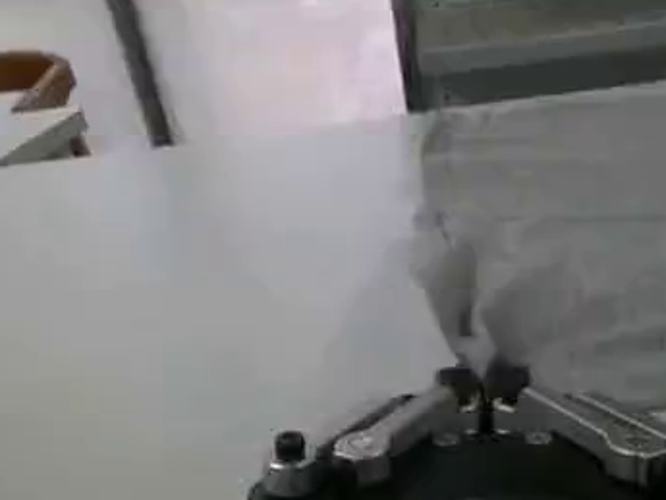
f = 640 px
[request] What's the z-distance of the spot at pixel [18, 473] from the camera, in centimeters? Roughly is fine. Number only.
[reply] 24
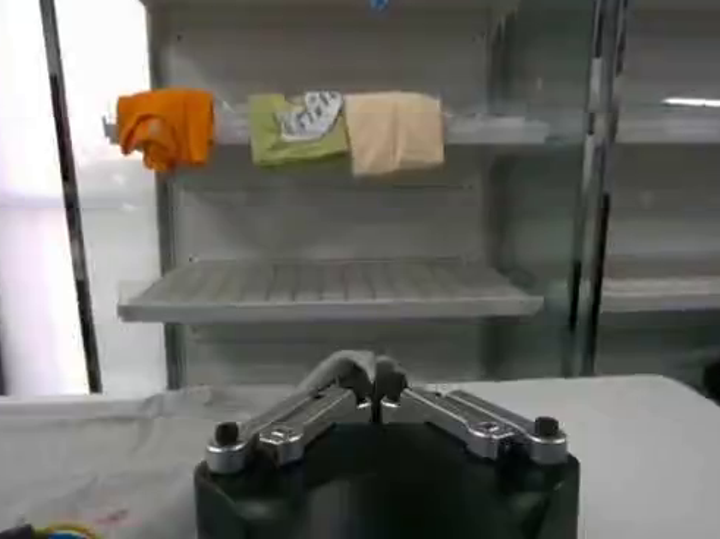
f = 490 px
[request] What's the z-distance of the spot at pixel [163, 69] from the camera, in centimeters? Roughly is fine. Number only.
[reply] 129
